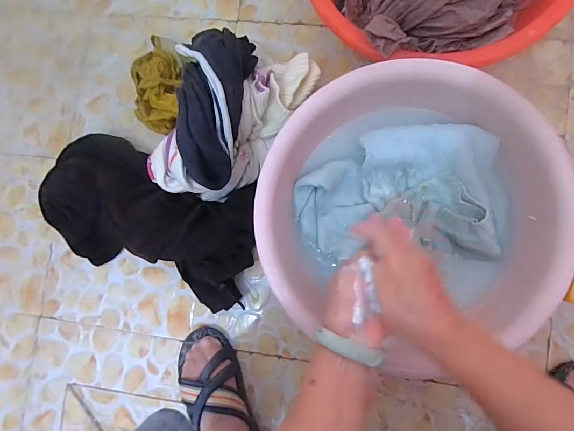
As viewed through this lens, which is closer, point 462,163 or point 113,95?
point 462,163

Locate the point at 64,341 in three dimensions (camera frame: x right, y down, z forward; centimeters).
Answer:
(-40.3, 23.1, 65.4)

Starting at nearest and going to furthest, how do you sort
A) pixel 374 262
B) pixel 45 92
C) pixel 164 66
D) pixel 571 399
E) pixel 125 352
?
pixel 571 399
pixel 374 262
pixel 164 66
pixel 125 352
pixel 45 92

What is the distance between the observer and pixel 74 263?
0.656 meters

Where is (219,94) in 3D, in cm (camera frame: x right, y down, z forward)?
(-8.7, -16.0, 45.1)

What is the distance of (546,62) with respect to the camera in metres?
0.515

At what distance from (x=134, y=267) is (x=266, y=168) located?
1.162 feet

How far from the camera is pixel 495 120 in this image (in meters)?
0.422

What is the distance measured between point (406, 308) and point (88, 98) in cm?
70.3

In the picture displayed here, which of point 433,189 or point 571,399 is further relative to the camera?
point 433,189

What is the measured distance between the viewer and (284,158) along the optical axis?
0.451 m

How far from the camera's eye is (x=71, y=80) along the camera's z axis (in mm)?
697

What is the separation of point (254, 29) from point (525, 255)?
22.74 inches

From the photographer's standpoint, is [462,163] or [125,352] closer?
[462,163]

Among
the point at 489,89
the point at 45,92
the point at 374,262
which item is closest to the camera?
the point at 374,262

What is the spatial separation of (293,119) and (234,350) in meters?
0.402

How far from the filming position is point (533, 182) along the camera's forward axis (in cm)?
40.9

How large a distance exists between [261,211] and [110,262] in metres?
0.360

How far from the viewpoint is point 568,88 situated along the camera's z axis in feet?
1.660

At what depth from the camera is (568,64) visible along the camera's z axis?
1.657 ft

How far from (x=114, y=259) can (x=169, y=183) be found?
21.6cm

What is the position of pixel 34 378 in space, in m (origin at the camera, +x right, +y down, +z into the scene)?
(-0.461, 0.300, 0.661)

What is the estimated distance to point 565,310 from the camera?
48.7cm
